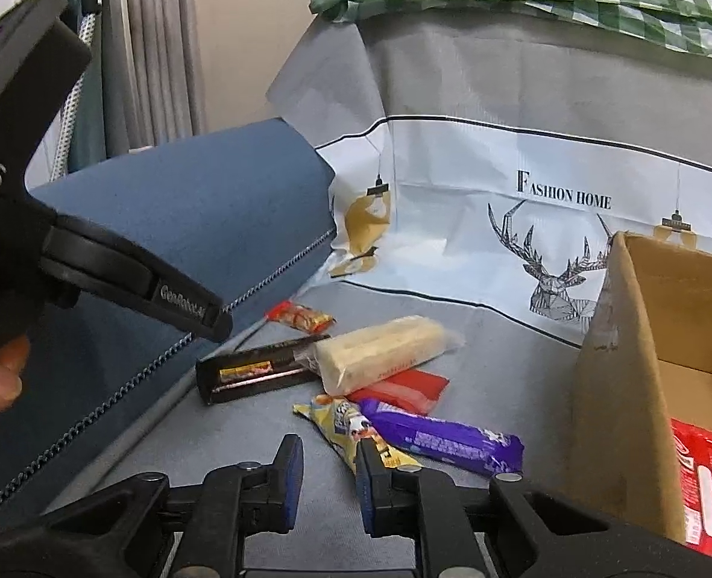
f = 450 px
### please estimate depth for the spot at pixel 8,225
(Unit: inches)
Maybe 4.0 inches.

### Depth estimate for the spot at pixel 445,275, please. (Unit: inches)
Approximately 19.9 inches.

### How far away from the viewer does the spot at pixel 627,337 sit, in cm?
I'd say 20.2 centimetres.

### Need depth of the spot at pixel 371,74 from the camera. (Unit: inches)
Roughly 21.5 inches.

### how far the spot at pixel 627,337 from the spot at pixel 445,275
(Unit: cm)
Best guess: 30.7 centimetres.

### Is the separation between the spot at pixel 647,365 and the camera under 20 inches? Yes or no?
Yes.

